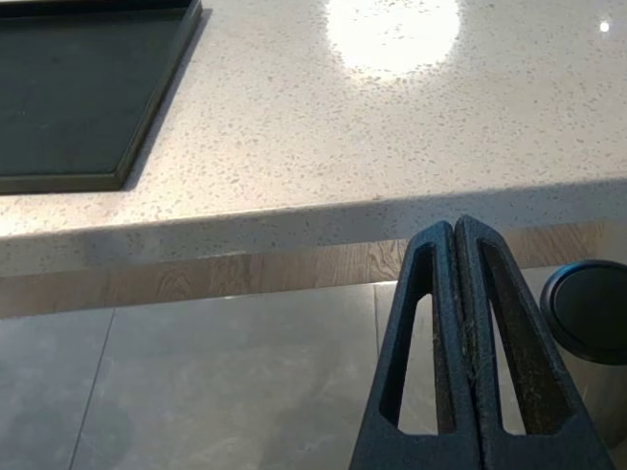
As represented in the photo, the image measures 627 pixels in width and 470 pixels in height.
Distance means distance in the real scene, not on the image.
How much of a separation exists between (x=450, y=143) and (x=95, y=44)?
0.327m

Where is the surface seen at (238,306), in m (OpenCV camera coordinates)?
(-0.155, 0.158, 1.373)

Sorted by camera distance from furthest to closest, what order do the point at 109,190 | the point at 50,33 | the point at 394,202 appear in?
the point at 50,33, the point at 109,190, the point at 394,202

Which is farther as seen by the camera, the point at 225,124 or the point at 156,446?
the point at 156,446

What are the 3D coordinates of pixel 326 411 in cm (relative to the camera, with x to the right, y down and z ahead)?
(2.9, 33.7, 116.7)

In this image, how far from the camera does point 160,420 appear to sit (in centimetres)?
121.9

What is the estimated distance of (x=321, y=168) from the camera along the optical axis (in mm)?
414

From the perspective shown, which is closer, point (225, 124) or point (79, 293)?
point (225, 124)

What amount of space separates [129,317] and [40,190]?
1011 millimetres

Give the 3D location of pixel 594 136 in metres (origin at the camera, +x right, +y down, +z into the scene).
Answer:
(0.191, -0.067, 0.396)

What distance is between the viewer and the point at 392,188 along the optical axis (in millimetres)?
391

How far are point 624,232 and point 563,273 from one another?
21.6 cm

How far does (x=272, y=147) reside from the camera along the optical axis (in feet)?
1.435

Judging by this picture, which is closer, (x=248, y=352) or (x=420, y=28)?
(x=420, y=28)

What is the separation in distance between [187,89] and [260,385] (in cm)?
83.8

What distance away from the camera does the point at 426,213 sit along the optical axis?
0.391 m

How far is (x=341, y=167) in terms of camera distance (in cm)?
41.1

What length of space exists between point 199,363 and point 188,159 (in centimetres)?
91.6

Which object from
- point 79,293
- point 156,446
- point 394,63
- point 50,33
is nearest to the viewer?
point 394,63

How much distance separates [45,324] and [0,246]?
1090 millimetres

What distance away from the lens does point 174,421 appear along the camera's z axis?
1.213m

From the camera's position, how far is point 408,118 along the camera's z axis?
1.435 ft

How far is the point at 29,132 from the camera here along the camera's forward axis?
0.488 meters
